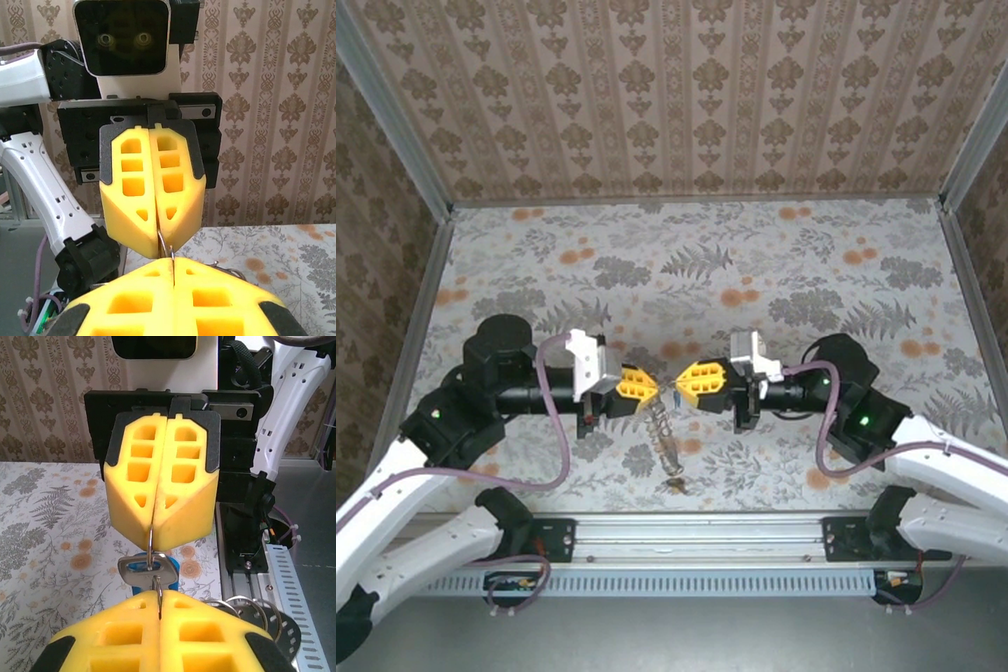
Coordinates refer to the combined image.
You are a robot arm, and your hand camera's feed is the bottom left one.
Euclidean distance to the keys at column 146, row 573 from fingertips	2.2 centimeters
